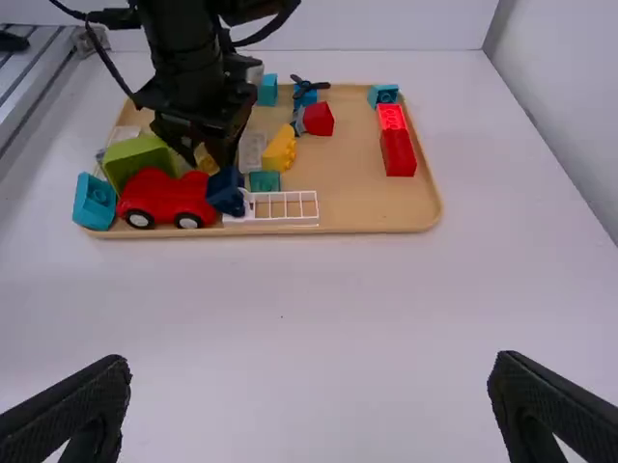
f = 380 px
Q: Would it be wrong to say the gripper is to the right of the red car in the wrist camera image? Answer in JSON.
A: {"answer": "no"}
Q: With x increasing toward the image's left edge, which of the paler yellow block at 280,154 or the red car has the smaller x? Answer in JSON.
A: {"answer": "the paler yellow block"}
